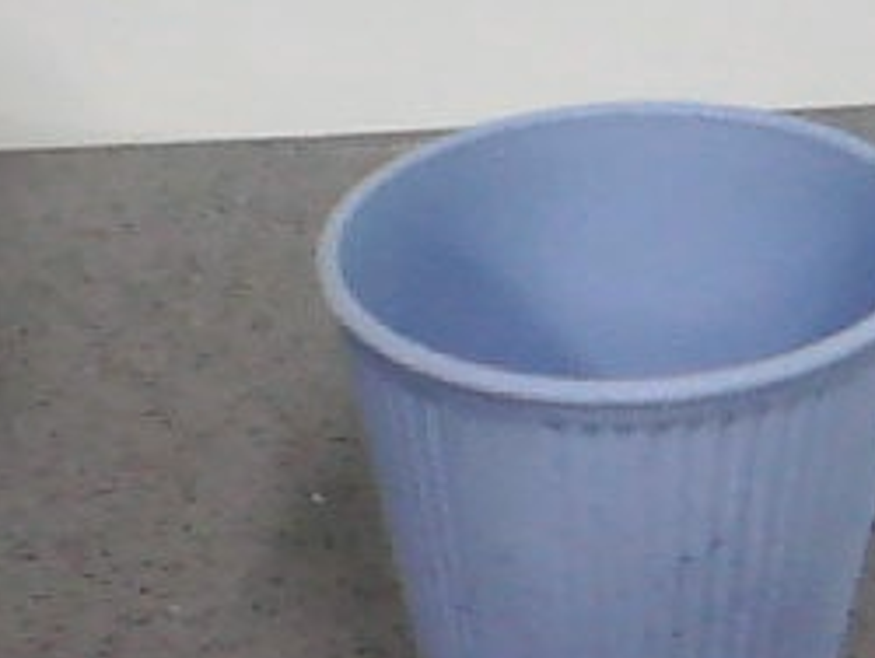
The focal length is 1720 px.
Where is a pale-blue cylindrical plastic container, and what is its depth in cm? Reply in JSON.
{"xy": [624, 316], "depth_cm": 26.2}
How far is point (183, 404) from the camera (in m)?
0.402
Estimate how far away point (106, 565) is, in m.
0.353
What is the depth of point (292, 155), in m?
0.499
